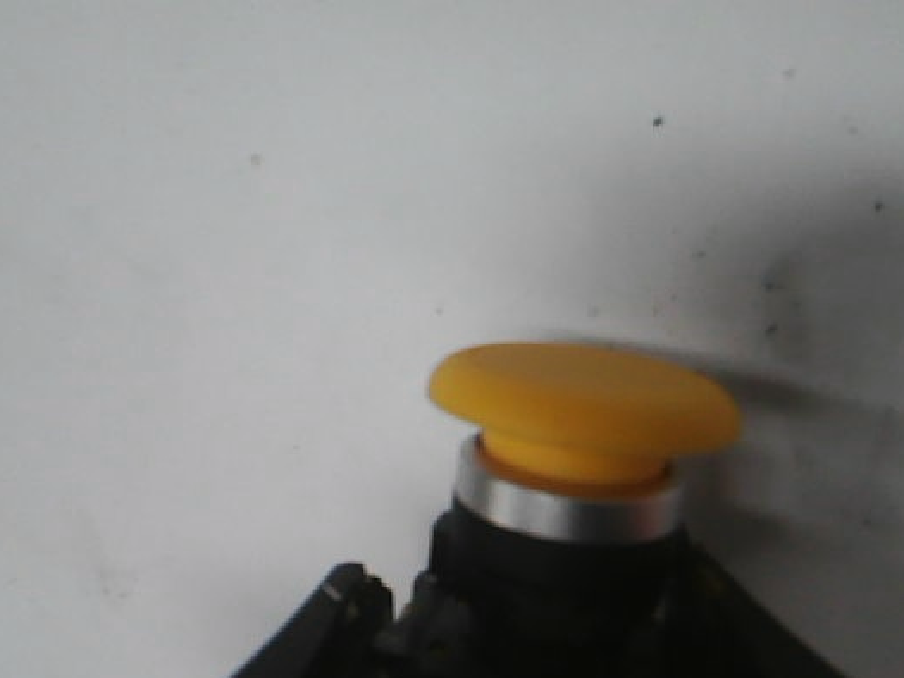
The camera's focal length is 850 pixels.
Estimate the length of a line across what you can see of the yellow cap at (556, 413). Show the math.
Physical size ≈ 3.7 cm
Edges: (438, 405), (739, 426)
Apparent size = √((739 − 438)² + (426 − 405)²) = 302 px
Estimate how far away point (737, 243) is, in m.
0.130
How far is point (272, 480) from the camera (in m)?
0.155
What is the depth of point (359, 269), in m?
0.146
